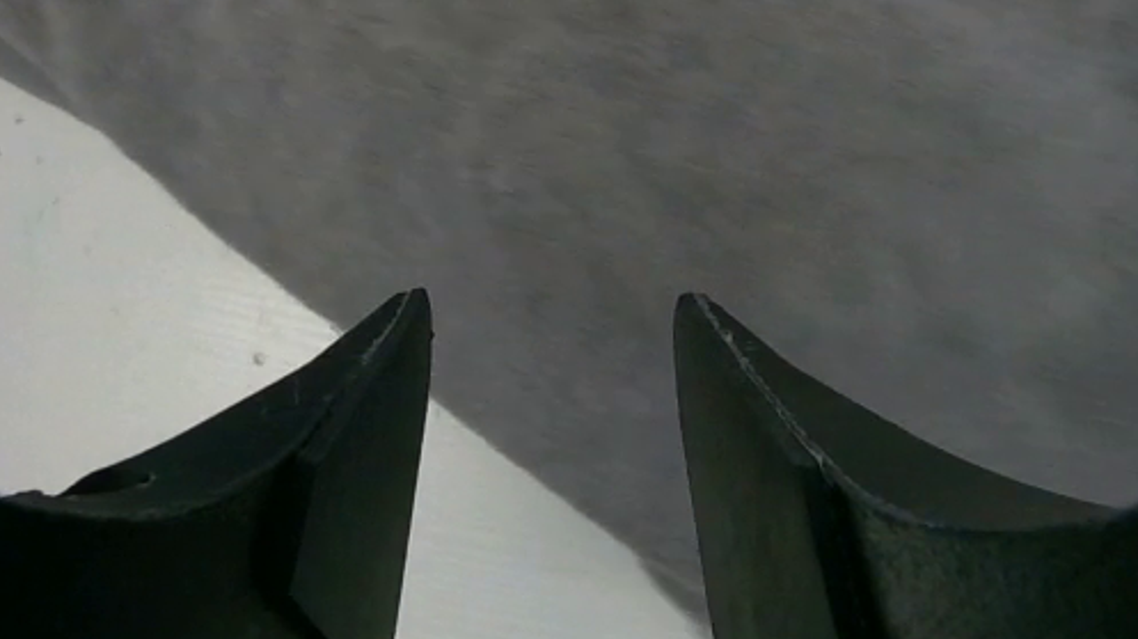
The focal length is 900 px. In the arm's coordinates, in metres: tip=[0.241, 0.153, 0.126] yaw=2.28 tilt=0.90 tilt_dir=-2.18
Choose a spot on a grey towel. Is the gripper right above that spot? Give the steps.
Grey towel: pixel (944, 129)
Going straight down, the gripper lands at: (664, 265)
Offset right in the picture ≈ 0.072 m
Offset up in the picture ≈ 0.036 m
Picture right, in the arm's axes = (cos(yaw), sin(yaw)) = (cos(2.28), sin(2.28)) = (-0.651, 0.759)
Picture up, in the arm's axes = (-sin(yaw), cos(yaw)) = (-0.759, -0.651)
Move = offset right × picture right + offset up × picture up = 0.072 × (-0.651, 0.759) + 0.036 × (-0.759, -0.651) = (-0.074, 0.031) m
Target = tip + move = (0.241, 0.153) + (-0.074, 0.031) = (0.167, 0.184) m
Length of the move = √((-0.074)² + 0.031²) = 0.080 m
Lined up (within 0.02 m)? 0.080 ≥ 0.02, so no
